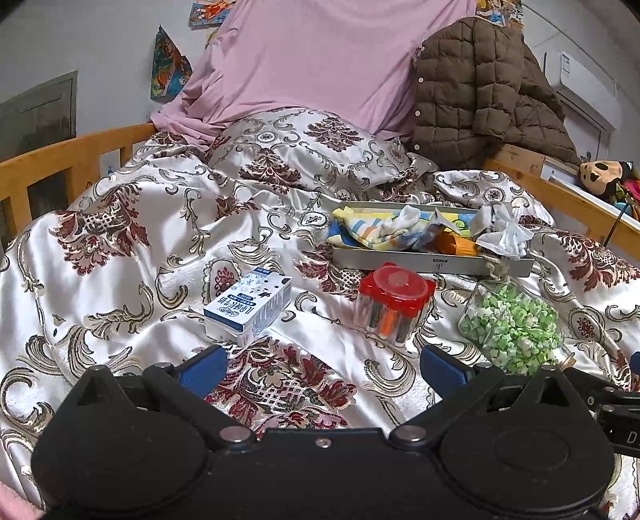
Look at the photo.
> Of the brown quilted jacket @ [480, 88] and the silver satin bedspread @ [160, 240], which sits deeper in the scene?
The brown quilted jacket is more distant.
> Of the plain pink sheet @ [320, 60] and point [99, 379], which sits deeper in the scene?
The plain pink sheet @ [320, 60] is more distant.
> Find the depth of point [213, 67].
Its depth is about 82.5 centimetres.
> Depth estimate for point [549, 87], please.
Close to 75.4 centimetres.
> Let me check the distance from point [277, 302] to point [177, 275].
Around 13.2 centimetres.
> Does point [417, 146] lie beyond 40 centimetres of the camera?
yep
